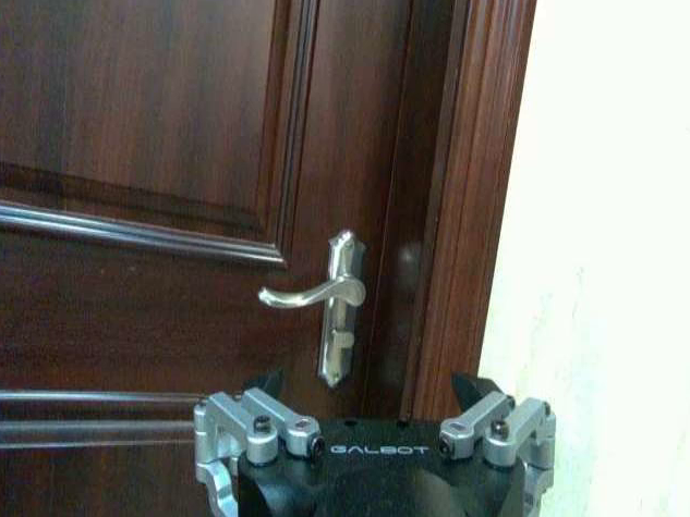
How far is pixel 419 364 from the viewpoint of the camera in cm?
36.0

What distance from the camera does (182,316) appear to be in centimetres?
38.4

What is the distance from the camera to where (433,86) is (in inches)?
14.57

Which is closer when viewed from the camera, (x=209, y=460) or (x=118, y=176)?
(x=209, y=460)

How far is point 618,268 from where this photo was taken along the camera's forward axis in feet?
1.438

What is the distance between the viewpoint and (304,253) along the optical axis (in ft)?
1.364

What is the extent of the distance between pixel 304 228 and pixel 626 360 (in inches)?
17.56

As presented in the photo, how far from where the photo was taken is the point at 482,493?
0.356 feet

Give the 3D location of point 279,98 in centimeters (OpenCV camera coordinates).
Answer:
(-7.1, -13.3, 39.1)

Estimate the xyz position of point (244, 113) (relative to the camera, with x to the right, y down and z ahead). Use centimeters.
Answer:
(-10.7, -11.7, 38.1)

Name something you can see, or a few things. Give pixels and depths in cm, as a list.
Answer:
- silver lever handle (324, 296): 37.9 cm

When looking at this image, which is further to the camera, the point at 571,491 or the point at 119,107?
the point at 571,491

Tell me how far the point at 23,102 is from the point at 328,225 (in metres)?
0.300

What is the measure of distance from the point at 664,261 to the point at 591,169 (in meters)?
0.172

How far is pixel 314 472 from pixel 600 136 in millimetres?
452

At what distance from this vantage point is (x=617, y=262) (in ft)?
1.433

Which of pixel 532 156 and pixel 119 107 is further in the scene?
pixel 532 156

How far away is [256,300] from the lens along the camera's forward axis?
0.405 m
